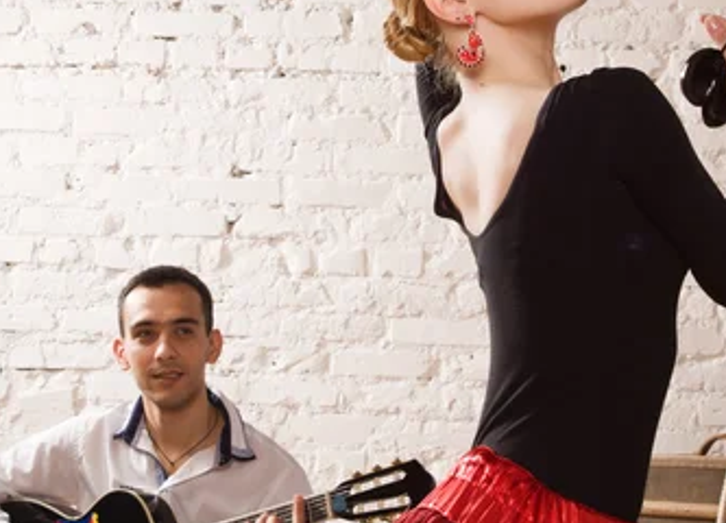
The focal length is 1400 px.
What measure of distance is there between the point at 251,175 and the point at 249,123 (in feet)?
0.47

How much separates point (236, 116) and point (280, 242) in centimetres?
37

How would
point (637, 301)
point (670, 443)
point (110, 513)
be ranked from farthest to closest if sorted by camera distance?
point (670, 443)
point (110, 513)
point (637, 301)

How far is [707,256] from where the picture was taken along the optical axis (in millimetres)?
1229

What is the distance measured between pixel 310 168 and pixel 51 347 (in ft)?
2.78

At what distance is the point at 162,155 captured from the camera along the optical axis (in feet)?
12.5

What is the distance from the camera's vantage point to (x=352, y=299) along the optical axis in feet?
12.0

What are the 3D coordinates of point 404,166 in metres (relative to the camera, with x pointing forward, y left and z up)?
(3.65, -0.11, 0.25)

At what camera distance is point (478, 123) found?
4.52 ft

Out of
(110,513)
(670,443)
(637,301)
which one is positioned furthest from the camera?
(670,443)

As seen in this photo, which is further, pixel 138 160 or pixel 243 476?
pixel 138 160

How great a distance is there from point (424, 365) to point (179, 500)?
3.10 feet

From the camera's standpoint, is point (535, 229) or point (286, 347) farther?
point (286, 347)

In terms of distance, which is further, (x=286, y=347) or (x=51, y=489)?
(x=286, y=347)

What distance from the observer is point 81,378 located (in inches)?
149

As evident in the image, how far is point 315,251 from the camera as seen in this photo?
3.68 m

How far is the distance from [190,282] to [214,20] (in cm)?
102

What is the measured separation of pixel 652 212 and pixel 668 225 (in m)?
0.02

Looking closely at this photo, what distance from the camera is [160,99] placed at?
12.5 ft

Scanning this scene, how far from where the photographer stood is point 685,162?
1233mm

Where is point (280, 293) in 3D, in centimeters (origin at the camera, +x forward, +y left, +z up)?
(369, 22, -8)

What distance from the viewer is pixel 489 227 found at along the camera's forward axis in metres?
1.31

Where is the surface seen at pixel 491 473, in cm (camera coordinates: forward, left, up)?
(124, -11, -19)
